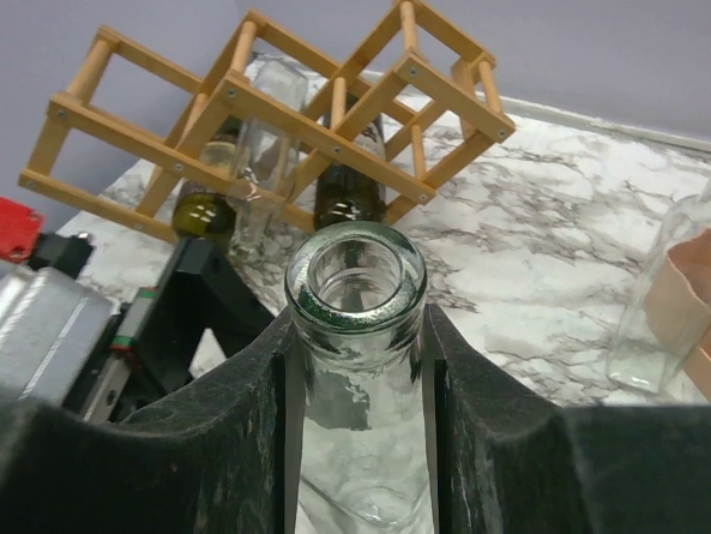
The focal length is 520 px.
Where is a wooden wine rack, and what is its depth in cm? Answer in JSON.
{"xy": [224, 95], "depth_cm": 43.4}
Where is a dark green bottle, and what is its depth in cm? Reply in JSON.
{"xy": [348, 191], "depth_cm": 52.0}
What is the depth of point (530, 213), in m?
0.615
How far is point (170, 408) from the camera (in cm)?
7.7
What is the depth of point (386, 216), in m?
0.562
